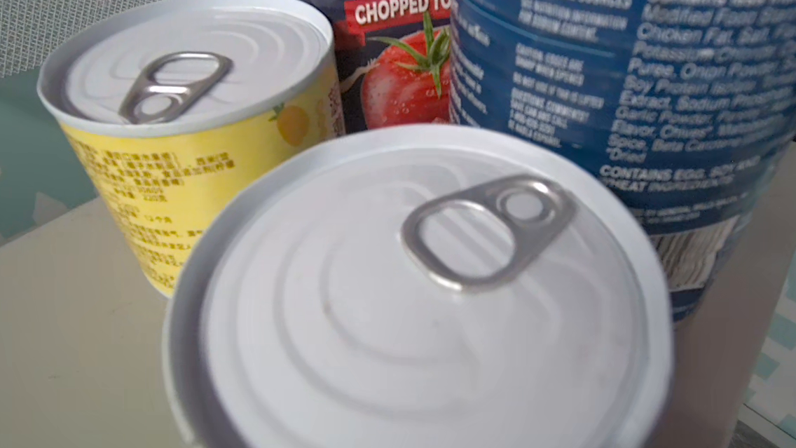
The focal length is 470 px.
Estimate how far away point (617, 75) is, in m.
0.08
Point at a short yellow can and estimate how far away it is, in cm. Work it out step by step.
Location: (193, 90)
Endpoints: (93, 182), (332, 40)
Apparent size = √((332 − 93)² + (182 − 40)²) = 278 px
Physical size ≈ 6.8 cm
Distance from the camera = focal length × physical size ÷ apparent size = 470 × 6.8 ÷ 278 = 11.5 cm
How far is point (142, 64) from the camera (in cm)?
12.8
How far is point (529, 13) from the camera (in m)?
0.08
